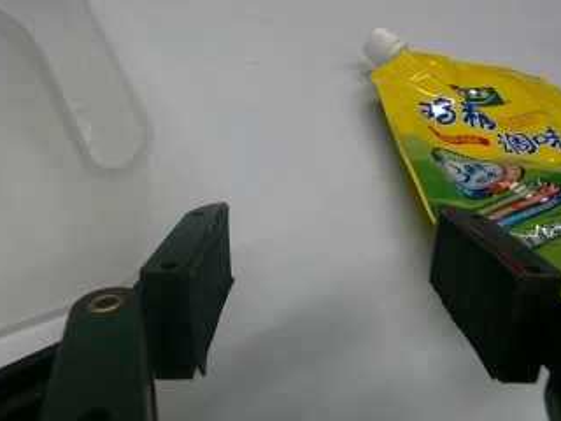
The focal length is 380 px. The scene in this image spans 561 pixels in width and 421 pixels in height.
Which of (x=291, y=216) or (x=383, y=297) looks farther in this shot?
(x=291, y=216)

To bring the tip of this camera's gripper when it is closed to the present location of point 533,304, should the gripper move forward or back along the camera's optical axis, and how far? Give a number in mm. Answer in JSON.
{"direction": "back", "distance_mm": 46}

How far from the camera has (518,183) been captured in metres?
0.151

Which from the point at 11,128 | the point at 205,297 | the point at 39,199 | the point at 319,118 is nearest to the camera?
the point at 205,297

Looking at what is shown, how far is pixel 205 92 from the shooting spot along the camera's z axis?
0.682 feet

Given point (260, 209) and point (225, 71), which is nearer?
point (260, 209)

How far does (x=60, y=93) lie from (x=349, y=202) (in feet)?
0.496

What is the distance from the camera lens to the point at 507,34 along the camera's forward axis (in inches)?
12.78

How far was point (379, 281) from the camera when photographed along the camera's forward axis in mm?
137

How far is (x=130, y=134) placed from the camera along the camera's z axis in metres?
0.177

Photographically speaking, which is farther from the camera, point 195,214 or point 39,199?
point 39,199

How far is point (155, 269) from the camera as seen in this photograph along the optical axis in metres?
0.068

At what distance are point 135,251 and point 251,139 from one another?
0.079m

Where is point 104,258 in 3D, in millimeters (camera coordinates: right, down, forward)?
(-60, 16, 131)

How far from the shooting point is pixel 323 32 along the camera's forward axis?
0.913 feet

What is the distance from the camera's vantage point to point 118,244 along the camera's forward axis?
135mm

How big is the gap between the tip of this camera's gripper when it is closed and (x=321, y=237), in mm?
36

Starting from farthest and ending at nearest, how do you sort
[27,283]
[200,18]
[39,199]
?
[200,18] → [39,199] → [27,283]

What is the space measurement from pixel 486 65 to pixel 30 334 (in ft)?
0.959

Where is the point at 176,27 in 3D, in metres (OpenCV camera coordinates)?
(-0.070, -0.124, 0.258)

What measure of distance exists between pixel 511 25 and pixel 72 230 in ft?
1.293

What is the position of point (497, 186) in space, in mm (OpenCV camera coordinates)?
(90, -10, 155)

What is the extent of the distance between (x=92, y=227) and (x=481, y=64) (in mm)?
261

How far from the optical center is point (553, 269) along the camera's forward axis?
2.66 inches

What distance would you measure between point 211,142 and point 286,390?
0.374 feet

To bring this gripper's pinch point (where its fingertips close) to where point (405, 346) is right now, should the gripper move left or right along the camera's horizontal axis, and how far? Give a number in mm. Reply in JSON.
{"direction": "right", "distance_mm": 26}

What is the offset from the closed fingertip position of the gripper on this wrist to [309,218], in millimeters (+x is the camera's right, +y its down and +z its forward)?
(-3, -3, 42)
